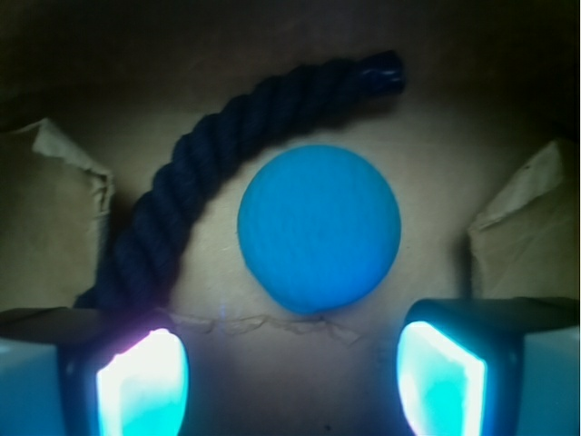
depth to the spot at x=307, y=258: 7 cm.
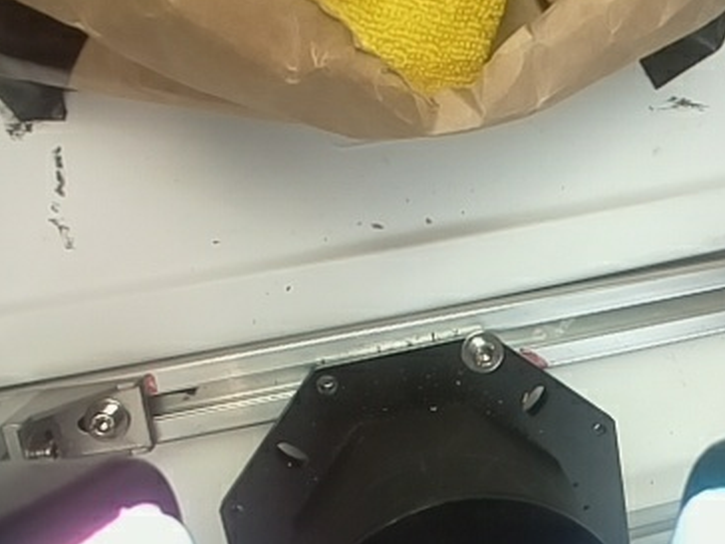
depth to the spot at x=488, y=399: 28 cm.
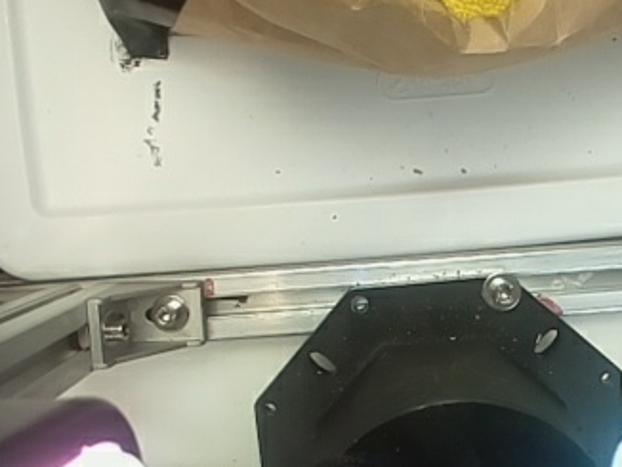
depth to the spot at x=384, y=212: 31 cm.
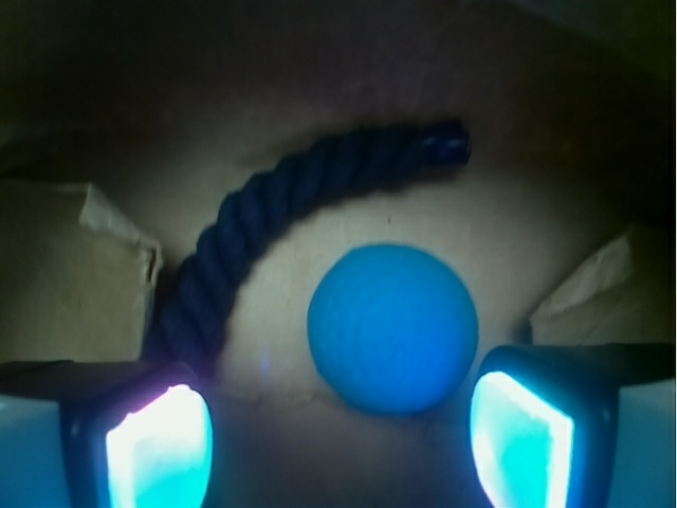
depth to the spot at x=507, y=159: 10 cm.
